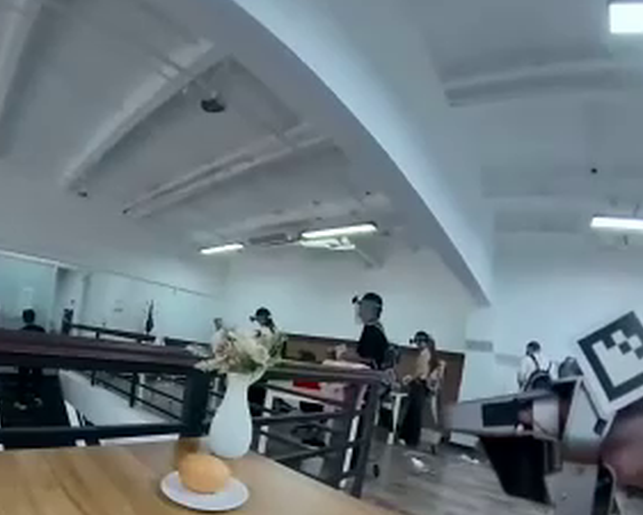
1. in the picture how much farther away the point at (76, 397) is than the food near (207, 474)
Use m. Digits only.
3.47
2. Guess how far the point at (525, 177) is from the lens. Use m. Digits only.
4.07
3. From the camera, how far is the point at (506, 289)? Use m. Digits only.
4.70
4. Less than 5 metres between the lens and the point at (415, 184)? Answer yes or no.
Yes
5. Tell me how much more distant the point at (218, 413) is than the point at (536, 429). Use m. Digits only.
0.47
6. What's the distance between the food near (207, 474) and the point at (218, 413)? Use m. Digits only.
0.25
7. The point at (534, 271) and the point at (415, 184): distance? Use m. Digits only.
3.31
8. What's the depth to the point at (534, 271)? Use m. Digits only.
4.60
